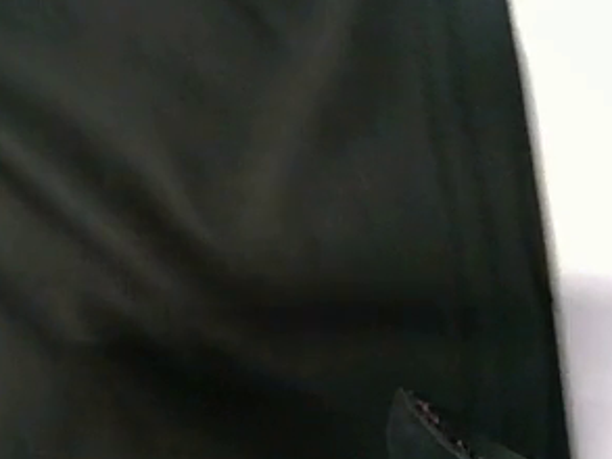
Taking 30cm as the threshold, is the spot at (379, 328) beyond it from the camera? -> No.
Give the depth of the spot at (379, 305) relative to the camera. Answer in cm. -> 17.3cm.
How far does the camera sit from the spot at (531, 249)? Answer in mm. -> 165mm.
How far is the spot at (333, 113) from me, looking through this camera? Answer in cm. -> 16.5cm.
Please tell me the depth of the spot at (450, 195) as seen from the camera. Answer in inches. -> 6.5in.
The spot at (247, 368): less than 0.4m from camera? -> Yes.
